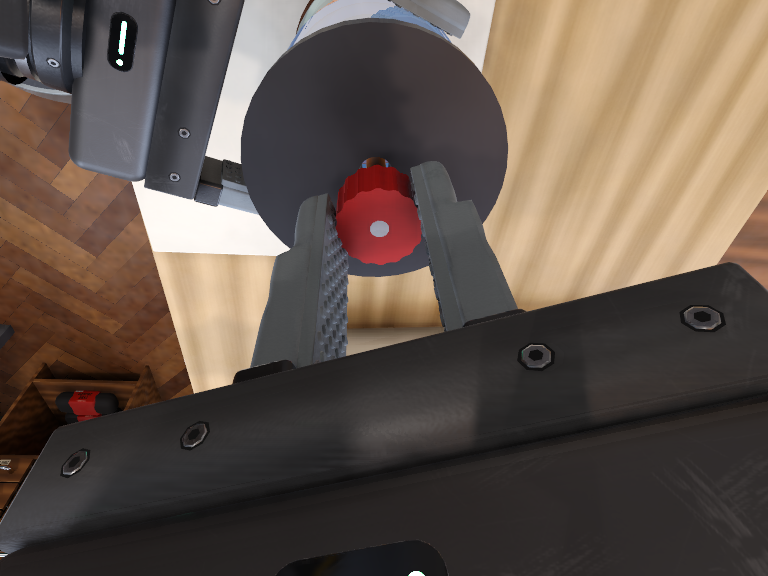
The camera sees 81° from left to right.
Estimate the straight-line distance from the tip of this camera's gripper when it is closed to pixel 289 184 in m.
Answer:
0.042

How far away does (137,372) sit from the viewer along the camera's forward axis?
1864 millimetres

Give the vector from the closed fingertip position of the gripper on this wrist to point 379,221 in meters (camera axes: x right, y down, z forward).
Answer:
(0.001, 0.007, -0.012)

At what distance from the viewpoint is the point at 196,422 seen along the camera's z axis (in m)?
0.068

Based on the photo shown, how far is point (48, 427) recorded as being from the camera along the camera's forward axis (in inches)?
72.37

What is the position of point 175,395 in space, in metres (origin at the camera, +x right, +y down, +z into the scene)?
(-0.915, 0.472, 1.968)

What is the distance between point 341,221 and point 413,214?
0.022 meters

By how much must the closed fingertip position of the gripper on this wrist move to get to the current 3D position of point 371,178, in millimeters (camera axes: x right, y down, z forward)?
(-2, -6, -12)

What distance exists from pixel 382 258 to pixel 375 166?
2.9 centimetres

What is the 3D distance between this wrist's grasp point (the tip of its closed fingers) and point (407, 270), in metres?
0.055

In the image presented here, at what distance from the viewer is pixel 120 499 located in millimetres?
62

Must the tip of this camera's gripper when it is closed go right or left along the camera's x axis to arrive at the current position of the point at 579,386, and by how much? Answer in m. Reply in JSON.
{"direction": "right", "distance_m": 0.026}

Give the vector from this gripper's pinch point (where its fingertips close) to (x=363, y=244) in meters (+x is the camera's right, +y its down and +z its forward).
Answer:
(-0.004, 0.014, -0.006)

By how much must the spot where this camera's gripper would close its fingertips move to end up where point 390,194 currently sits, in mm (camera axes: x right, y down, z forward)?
(4, 0, -17)

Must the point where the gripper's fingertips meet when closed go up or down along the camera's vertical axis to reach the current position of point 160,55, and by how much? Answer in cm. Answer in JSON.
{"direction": "up", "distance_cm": 5.4}

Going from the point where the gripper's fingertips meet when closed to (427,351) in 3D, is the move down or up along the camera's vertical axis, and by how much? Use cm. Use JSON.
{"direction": "down", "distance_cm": 3.7}

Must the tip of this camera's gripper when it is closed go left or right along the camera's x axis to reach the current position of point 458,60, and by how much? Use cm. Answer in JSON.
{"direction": "right", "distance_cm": 2.7}

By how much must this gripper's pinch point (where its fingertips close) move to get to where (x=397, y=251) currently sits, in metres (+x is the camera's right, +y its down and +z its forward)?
(0.007, 0.016, -0.004)

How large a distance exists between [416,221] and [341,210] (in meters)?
0.023

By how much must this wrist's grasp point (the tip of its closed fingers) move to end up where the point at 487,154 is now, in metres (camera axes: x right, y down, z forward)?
(0.041, -0.022, 0.017)
